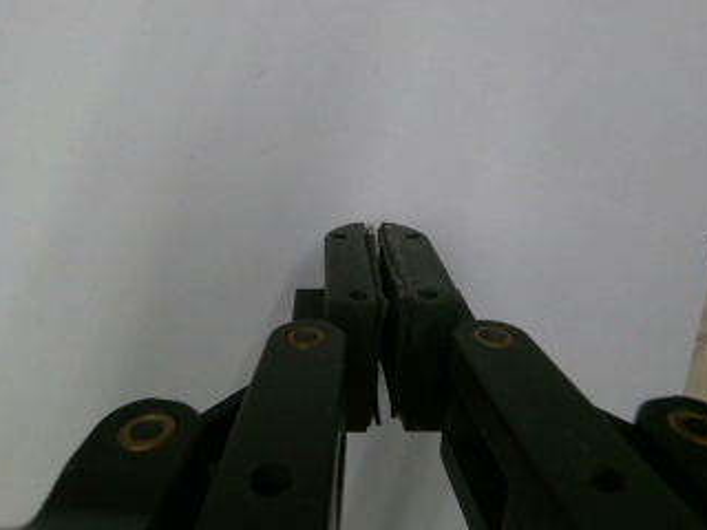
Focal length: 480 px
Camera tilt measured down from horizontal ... 82°
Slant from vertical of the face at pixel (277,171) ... 90°
